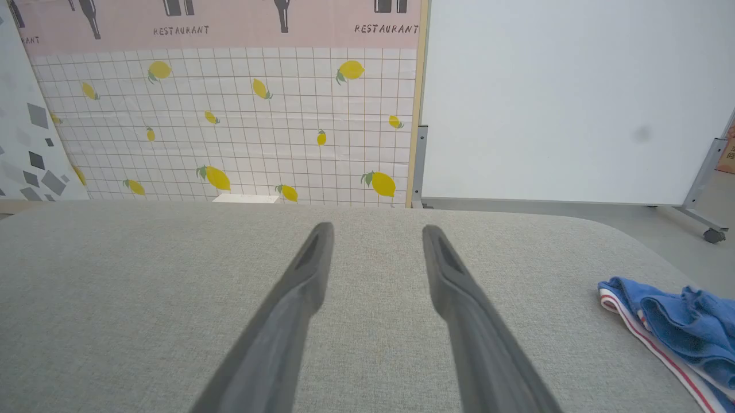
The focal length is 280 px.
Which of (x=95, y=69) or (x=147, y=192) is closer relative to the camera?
(x=95, y=69)

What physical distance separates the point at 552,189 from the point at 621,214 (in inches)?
12.98

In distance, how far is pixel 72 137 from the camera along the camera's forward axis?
0.886 meters

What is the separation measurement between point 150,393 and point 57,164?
1.228 meters

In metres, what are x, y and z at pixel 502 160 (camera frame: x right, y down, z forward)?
(0.474, -0.161, 0.972)

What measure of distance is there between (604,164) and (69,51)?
1719 millimetres

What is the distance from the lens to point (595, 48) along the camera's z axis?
795 mm

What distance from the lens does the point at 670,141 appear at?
35.15 inches

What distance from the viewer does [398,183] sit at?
0.869 metres

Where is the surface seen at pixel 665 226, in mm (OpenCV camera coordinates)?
(1093, 71, 981)

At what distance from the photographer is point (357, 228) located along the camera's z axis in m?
0.375

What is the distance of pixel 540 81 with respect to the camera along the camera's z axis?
33.41 inches

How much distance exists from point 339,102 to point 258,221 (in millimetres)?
500

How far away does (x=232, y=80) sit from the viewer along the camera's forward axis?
76.9cm

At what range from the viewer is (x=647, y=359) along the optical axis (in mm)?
216

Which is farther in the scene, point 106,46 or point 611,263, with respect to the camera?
point 106,46

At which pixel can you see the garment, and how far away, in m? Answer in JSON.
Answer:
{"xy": [677, 326], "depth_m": 0.202}

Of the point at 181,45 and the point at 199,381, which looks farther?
the point at 181,45
